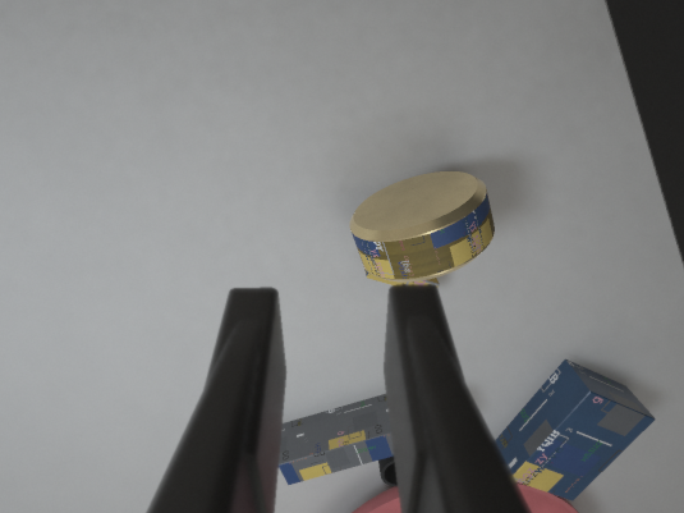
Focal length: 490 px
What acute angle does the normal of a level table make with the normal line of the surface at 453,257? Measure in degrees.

10

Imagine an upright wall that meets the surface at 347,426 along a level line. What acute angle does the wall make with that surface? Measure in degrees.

0

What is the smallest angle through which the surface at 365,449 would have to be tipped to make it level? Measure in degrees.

0

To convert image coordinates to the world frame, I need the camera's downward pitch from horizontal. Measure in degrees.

64

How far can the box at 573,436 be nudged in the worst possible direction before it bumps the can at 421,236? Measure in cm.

17.3

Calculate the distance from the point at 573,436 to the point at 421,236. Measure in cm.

25.5

